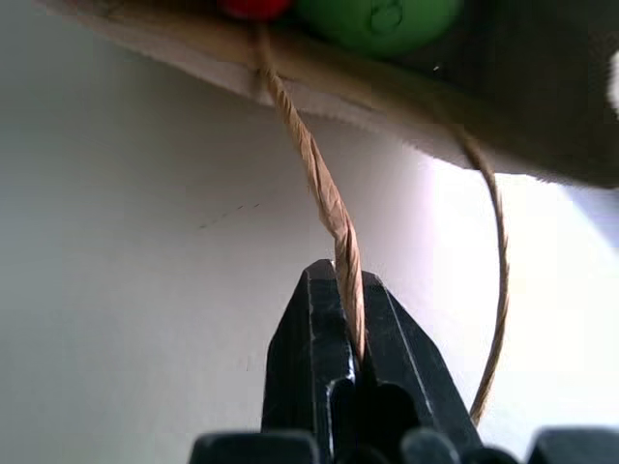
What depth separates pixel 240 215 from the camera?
15.2cm

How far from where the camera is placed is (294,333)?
67 millimetres

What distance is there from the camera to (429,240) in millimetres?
174

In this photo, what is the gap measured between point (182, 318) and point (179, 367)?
0.055ft

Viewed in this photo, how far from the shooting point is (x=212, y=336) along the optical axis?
134 mm

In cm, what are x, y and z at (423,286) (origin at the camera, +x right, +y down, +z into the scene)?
(5.1, 2.4, 16.3)

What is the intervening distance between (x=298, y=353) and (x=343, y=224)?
0.027 metres

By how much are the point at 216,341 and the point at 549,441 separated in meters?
0.106

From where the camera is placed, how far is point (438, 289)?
165 mm

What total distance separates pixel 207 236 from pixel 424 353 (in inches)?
4.06

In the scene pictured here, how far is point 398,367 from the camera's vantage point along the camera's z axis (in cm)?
6.1

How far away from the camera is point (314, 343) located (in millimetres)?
63

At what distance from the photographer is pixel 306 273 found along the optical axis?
0.262 feet

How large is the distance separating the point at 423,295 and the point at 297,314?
0.344ft

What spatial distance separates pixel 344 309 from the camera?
0.231 feet

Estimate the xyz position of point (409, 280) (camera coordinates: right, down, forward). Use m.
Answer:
(0.045, 0.021, 0.162)

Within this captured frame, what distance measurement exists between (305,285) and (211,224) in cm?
8.3

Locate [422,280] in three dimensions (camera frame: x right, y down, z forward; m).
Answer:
(0.051, 0.021, 0.164)
